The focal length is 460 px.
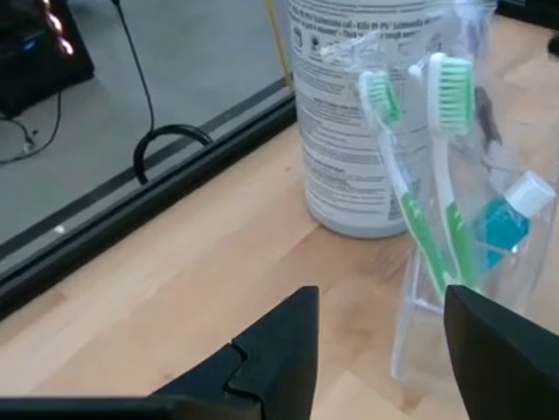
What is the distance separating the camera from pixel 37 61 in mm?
2185

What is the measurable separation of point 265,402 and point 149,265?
315 millimetres

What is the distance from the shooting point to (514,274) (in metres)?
0.307

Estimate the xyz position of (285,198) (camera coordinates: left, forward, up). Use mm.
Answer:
(-6, 395, 10)

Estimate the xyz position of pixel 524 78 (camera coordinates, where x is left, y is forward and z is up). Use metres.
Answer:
(-0.274, 0.483, 0.148)

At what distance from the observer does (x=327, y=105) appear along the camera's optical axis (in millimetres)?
275

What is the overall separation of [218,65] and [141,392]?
2.169 metres

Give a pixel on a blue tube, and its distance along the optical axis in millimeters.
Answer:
[501, 224], 264 millimeters

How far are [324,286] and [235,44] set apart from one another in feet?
7.559

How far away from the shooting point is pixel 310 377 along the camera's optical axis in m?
0.091

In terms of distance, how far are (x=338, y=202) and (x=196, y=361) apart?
143 millimetres

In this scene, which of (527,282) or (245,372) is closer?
(245,372)

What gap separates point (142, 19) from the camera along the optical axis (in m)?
2.749

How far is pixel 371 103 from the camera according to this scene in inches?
8.96

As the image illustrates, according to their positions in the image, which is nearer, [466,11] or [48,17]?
[466,11]

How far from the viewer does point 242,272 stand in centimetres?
34.4

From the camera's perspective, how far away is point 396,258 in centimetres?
33.3
